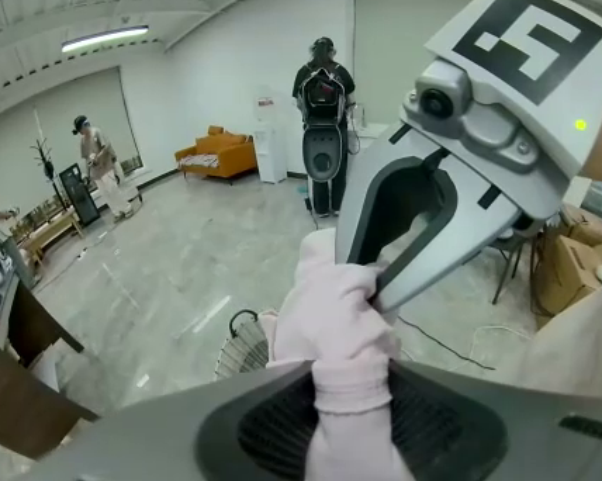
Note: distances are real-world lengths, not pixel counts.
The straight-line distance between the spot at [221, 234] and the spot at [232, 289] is 0.84 m.
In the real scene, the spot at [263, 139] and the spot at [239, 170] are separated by 0.71 m, point to point.
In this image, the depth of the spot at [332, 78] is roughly 1.22 m.
